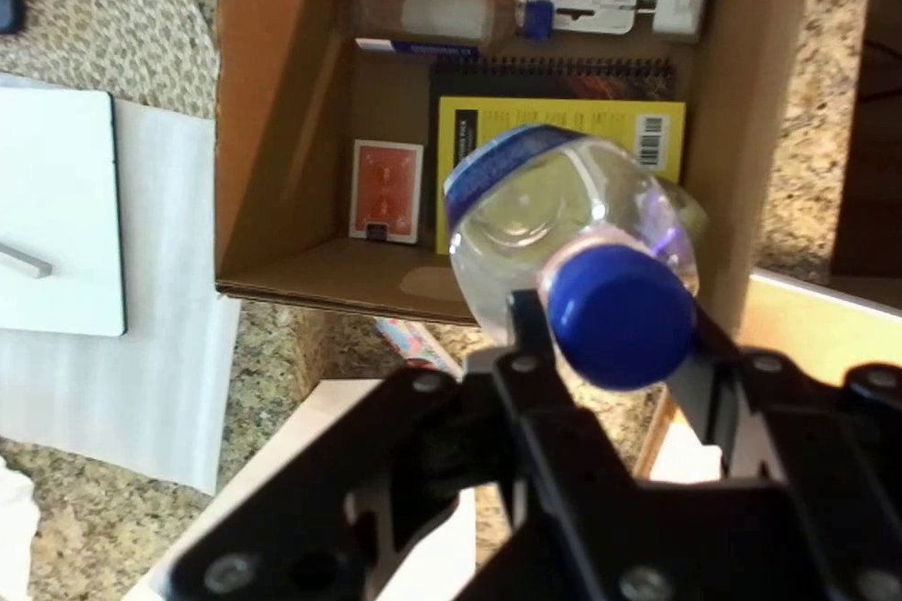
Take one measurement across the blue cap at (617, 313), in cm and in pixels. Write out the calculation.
Real size ≈ 3.6 cm
Edge pixels: (571, 253), (666, 377)
Size in the image = sqrt((666 - 571)^2 + (377 - 253)^2) = 156 px
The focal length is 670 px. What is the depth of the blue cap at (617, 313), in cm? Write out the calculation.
Distance from the camera = focal length * real size / size in the image = 670 * 3.6 / 156 = 15.5 cm
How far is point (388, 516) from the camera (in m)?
0.103
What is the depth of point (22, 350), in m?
0.595
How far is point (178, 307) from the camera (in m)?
0.572
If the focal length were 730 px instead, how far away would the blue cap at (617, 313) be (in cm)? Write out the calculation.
Distance from the camera = focal length * real size / size in the image = 730 * 3.6 / 156 = 16.8 cm
